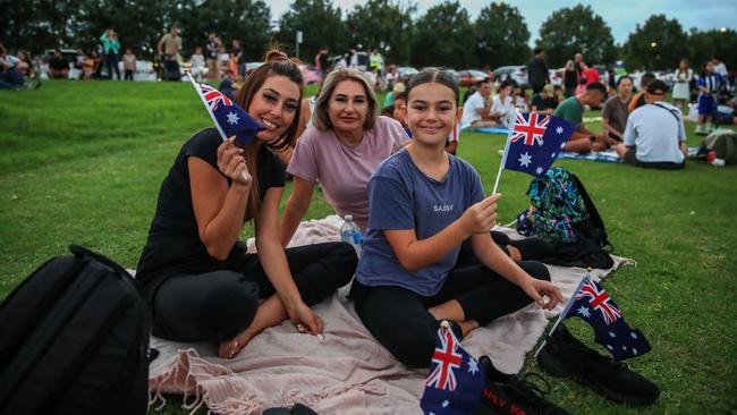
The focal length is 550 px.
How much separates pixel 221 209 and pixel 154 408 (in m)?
0.96

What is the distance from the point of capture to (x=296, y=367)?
9.14 ft

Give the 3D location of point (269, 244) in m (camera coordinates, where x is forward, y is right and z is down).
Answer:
(3.21, -0.58, 0.21)

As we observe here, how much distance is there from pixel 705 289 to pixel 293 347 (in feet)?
9.87

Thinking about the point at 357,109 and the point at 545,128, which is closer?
the point at 545,128

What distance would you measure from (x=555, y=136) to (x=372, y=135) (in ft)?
4.46

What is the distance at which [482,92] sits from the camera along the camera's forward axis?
15.2 meters

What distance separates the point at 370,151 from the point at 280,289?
135 centimetres

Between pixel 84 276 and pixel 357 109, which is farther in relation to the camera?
pixel 357 109

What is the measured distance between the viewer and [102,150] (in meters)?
9.93

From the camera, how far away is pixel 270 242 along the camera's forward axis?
10.5 feet

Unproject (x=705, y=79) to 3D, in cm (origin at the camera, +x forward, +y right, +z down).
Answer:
(1650, 1007, -381)

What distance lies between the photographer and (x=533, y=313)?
3.58 metres

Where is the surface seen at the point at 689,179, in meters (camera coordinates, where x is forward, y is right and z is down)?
(7.91, 4.60, -0.40)

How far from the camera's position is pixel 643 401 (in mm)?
2580

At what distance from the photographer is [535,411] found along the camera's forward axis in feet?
7.61

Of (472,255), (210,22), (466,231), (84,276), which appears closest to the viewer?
(84,276)

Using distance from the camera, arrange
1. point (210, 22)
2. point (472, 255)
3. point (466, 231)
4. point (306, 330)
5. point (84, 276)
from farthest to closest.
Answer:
point (210, 22), point (472, 255), point (306, 330), point (466, 231), point (84, 276)

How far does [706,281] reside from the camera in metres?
4.12

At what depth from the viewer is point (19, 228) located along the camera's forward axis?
5223mm

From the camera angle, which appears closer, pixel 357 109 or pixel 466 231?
pixel 466 231

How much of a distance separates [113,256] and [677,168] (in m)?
8.20

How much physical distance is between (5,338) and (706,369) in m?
3.17
